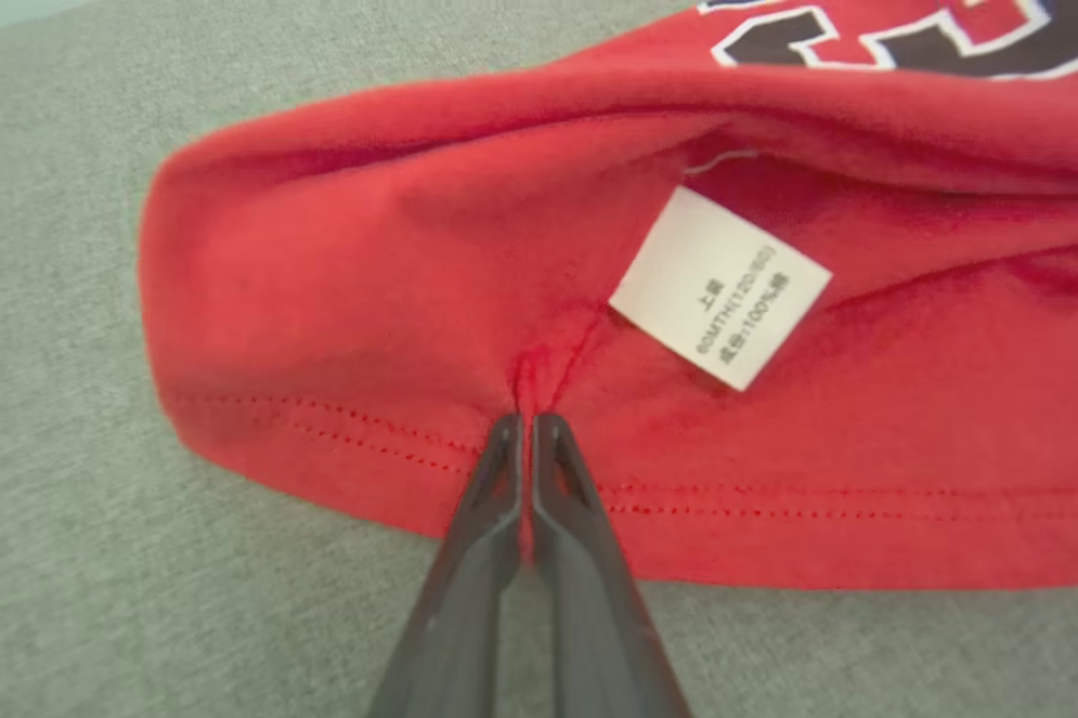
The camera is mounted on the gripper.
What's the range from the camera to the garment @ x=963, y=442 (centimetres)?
9.5 cm.

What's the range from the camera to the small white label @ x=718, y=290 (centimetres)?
9.1 cm.

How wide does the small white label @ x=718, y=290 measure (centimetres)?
2.9 cm.

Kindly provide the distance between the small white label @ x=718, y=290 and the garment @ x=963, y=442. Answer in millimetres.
54 mm.

